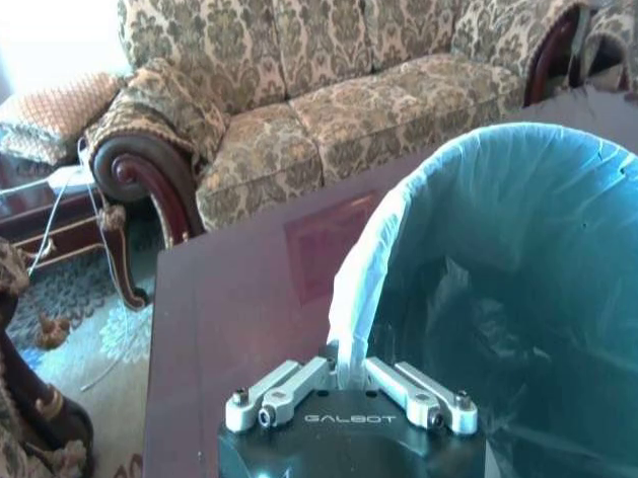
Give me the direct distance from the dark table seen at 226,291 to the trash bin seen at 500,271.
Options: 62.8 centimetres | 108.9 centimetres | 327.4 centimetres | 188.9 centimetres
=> 62.8 centimetres
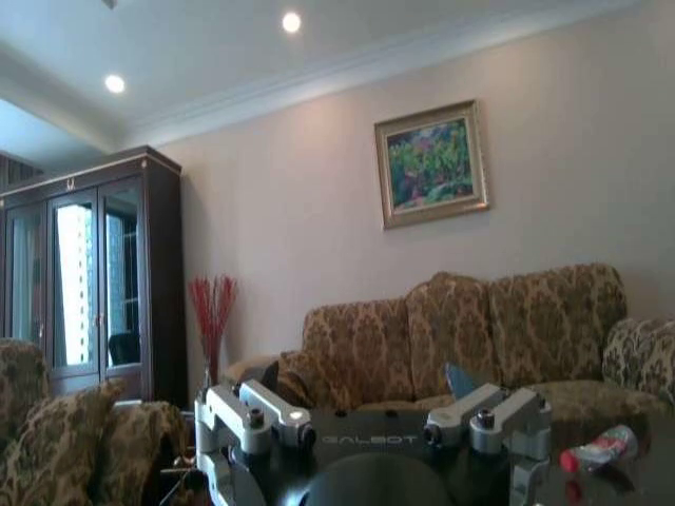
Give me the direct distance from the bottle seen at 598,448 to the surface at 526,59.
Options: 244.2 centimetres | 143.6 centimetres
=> 244.2 centimetres
